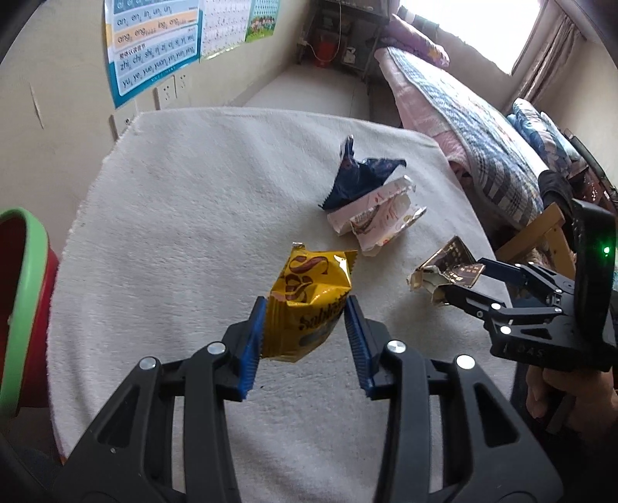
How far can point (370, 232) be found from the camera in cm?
21.0

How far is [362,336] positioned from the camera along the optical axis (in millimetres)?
86

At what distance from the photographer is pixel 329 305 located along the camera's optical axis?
0.327ft

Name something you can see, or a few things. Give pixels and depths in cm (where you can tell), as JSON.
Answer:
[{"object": "puffy yellow foil snack packet", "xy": [309, 302], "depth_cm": 9.5}, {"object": "round desk", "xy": [154, 216], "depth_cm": 18.8}, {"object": "plastic bin", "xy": [23, 302]}]

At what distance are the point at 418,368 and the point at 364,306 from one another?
0.427 feet

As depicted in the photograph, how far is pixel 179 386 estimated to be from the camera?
62 mm

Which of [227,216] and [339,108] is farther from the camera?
[339,108]

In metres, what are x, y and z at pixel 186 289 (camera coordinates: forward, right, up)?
(0.165, -0.094, -0.036)

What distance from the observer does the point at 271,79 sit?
1368mm

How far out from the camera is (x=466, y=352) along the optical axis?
18.6cm

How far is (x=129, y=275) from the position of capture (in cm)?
15.5

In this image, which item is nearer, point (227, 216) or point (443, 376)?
point (443, 376)

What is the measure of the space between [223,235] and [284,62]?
1886mm

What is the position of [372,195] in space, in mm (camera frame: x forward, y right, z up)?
(219, 62, 46)

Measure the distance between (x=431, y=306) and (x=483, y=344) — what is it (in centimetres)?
9.0

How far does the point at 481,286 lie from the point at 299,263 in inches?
9.87

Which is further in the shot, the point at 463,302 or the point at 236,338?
the point at 463,302

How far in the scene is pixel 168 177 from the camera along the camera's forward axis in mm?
215
